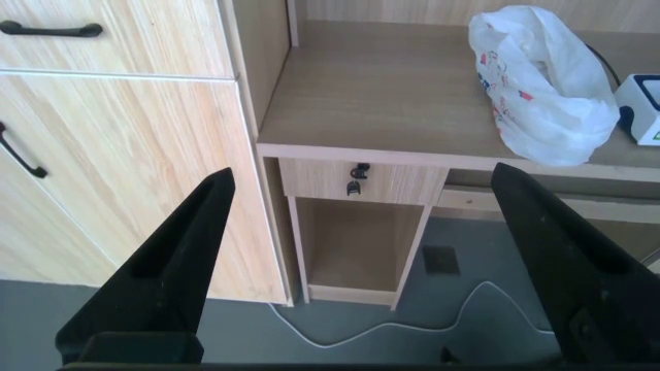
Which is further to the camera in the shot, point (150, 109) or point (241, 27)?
point (150, 109)

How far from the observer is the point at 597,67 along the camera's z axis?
55.2 cm

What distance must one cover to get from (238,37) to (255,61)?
71 mm

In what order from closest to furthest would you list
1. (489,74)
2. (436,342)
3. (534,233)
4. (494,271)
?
(534,233), (489,74), (436,342), (494,271)

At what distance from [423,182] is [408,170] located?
0.04 metres

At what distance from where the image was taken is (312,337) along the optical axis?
0.93 meters

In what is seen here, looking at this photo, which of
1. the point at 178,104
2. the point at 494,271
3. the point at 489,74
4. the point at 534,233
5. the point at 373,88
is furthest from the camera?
the point at 494,271

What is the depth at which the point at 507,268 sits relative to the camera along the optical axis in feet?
3.45

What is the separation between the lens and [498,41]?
487mm

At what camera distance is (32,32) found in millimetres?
387

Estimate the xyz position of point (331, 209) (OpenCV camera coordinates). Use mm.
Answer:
(10, 52, 1056)

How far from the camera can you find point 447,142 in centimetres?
51.2

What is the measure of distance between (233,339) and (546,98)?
0.90 m

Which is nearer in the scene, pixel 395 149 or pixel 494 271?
pixel 395 149

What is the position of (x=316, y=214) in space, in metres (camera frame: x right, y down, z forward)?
(-0.038, 0.068, 1.047)

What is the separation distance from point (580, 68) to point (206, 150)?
62.4cm

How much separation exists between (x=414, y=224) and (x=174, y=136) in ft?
1.58

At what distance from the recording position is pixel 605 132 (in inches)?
17.51

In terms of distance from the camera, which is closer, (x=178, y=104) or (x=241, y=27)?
(x=241, y=27)

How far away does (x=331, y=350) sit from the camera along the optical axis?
0.91 metres

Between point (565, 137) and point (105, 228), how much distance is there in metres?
0.83

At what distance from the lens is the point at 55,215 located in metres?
0.68

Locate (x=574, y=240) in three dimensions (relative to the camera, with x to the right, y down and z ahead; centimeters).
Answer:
(6.8, 1.3, 9.2)
